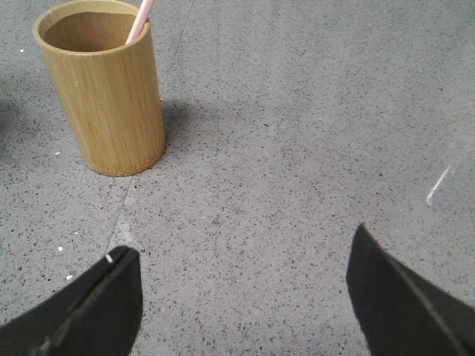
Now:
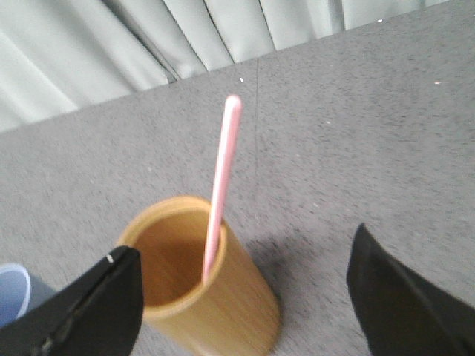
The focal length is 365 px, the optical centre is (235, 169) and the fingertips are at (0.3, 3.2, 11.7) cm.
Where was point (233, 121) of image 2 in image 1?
out of view
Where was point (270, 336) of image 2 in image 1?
[153, 154]
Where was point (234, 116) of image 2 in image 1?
out of view
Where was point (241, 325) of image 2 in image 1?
[136, 119]
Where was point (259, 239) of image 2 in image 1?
[163, 99]
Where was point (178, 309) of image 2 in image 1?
[93, 54]
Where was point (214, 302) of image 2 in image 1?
[124, 72]
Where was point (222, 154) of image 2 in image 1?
out of view
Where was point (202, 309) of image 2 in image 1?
[113, 68]
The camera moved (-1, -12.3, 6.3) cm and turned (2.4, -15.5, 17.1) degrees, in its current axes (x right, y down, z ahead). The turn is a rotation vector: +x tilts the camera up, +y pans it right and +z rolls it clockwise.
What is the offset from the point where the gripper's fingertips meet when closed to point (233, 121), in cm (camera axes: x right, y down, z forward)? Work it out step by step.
Same point in image 1: out of view, so can't triangulate
Depth by eye ≈ 17.5 cm
Right of the camera = (x - centre x) · depth / focal length = (233 - 235) · 17.5 / 365 = -0.1 cm
Down from the camera = (y - centre y) · depth / focal length = (121 - 169) · 17.5 / 365 = -2.3 cm
From the fingertips = (right, down, depth) - fingertips = (-0.1, -2.3, 17.5) - (0.3, 3.2, 11.7) = (-0.4, -5.5, 5.8) cm
Would the fingertips close on that exact spot? no
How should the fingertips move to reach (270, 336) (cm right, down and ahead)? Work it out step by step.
Same point in image 1: (153, 154)
Lens distortion: small
Without the rotation = (153, 154) rotated by (-2.4, 15.5, -17.1) degrees = (253, 179)
Shift in y = 179 - 336 = -157 px
Pixels from centre = 179 - 169 = 10 px
Depth = (focal length · move down - pixels from centre · move ahead) / shift = (365 · (-12.3) - 10 · 6.3) / (-157) = (-4489.5 - 63) / (-157) = -4552.5 / (-157) = 29.0 cm
Right of the camera = (x - centre x) · depth / focal length = (270 - 235) · 29.0 / 365 = 2.8 cm
Down from the camera = (y - centre y) · depth / focal length = (336 - 169) · 29.0 / 365 = 13.3 cm
From the fingertips = (right, down, depth) - fingertips = (2.8, 13.3, 29.0) - (0.3, 3.2, 11.7) = (2.5, 10.1, 17.3) cm
Would the fingertips close on that exact spot? no
